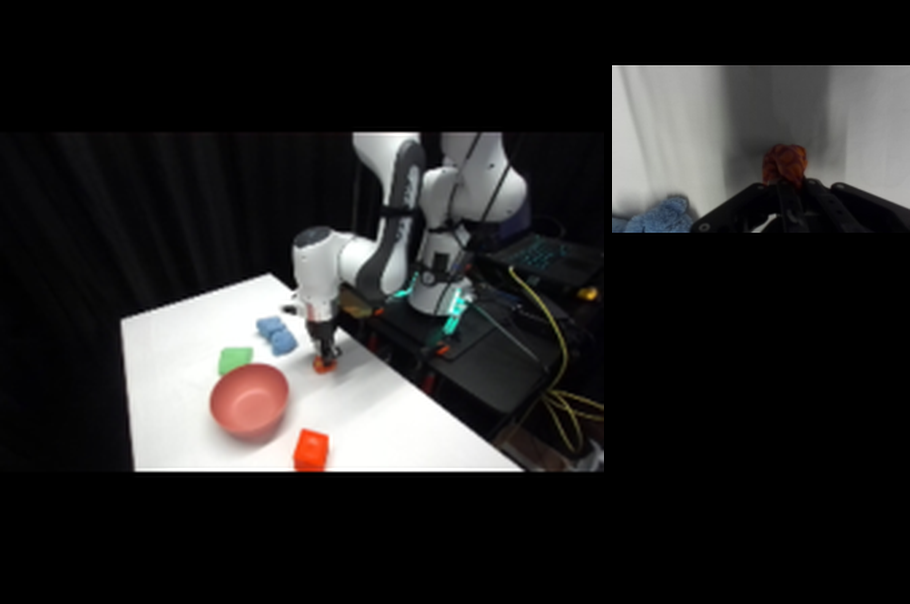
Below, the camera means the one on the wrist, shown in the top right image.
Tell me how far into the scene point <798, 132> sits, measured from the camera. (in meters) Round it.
0.17
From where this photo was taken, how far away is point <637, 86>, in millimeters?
158
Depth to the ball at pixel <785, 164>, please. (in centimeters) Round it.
13
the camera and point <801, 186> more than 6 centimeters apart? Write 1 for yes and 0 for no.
1
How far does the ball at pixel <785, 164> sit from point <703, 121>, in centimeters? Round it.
10
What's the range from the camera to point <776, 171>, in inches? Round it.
5
